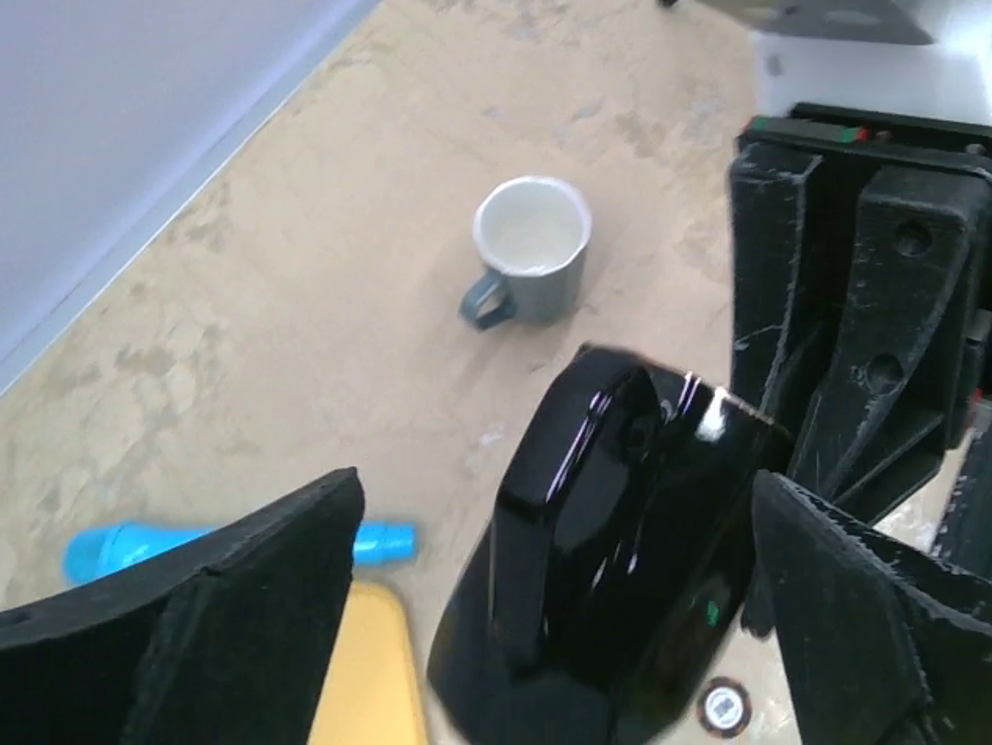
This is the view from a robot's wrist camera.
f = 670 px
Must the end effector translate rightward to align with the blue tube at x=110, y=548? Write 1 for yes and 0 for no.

0

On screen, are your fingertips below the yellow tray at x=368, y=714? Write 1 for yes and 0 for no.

0.

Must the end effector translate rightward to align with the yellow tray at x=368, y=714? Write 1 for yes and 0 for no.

0

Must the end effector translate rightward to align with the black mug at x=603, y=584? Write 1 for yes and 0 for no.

1

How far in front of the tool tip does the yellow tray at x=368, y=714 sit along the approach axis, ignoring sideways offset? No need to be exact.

Still 0.05 metres.

